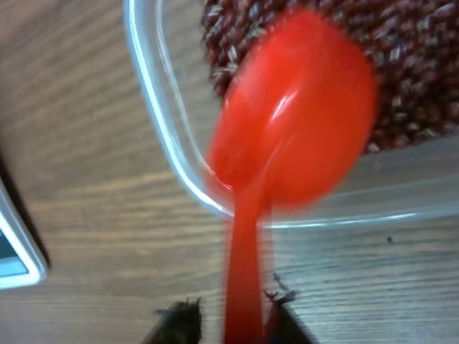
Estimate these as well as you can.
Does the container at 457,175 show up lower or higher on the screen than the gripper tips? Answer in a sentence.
In the frame, the container at 457,175 appears higher than the gripper tips.

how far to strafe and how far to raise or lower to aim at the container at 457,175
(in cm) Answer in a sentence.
Before approaching the container at 457,175, the arm must first move 10.7 centimeters right and 0.7 centimeters up.

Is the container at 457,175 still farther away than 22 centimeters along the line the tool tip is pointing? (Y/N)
N.

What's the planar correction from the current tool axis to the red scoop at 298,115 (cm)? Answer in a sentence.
Aligning the claw with the red scoop at 298,115 in the gripper's own frame takes 1.9 centimeters right and 4.6 centimeters up.

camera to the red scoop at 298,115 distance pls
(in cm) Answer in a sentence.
The camera sees the red scoop at 298,115 at a depth of 11.4 centimeters.

